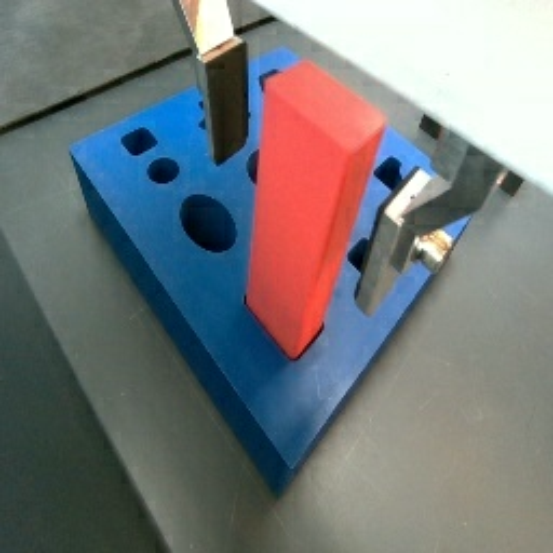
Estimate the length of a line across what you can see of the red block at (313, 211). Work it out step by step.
Physical size ≈ 4.5 cm
Edges: (256, 206), (355, 216)
Size in pixels = √((355 - 256)² + (216 - 206)²) = 100 px
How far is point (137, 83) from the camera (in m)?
0.386
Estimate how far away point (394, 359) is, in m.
0.250
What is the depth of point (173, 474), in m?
0.197
